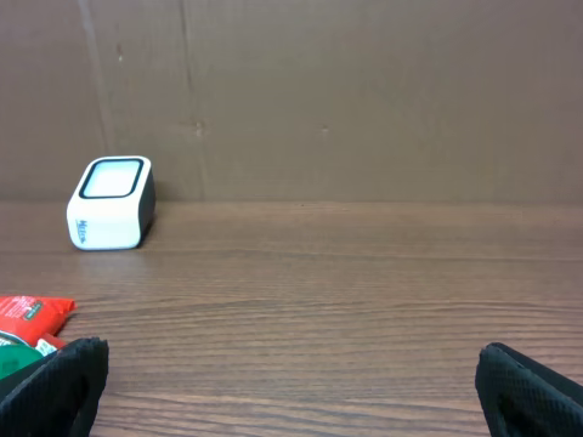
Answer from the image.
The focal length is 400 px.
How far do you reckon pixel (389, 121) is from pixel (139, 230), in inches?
15 inches

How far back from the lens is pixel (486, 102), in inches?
22 inches

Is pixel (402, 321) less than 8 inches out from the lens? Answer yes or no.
no

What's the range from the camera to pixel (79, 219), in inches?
19 inches

